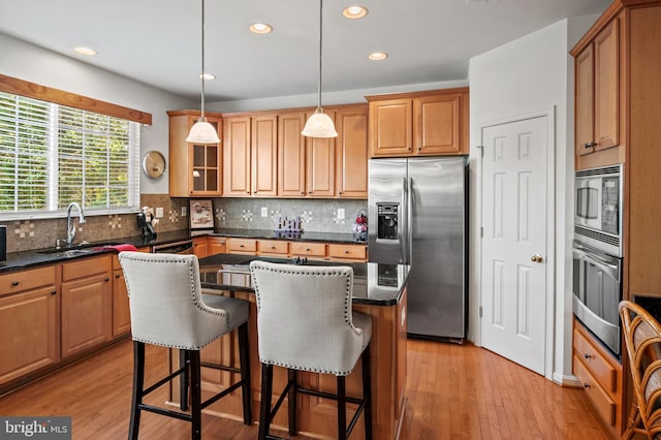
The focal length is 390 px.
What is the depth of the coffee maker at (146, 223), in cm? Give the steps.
Edges: (143, 206), (148, 240)
Physical span ≈ 38.5 cm
Span in pixels = √((148 − 143)² + (240 − 206)²) = 34 px
Depth = focal length × physical span ÷ span in pixels = 390 × 38.5 ÷ 34 = 441.6 cm
